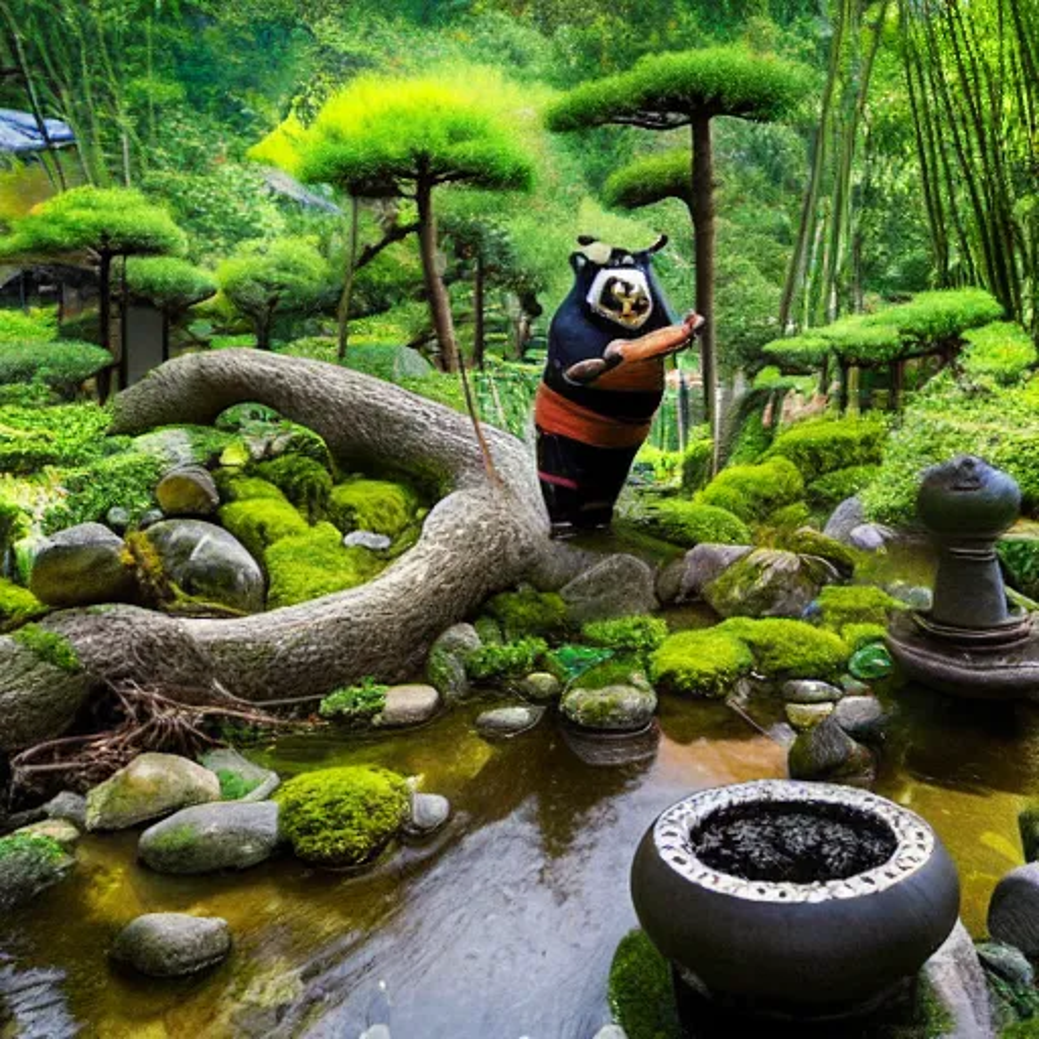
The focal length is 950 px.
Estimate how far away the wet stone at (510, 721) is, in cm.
436.3
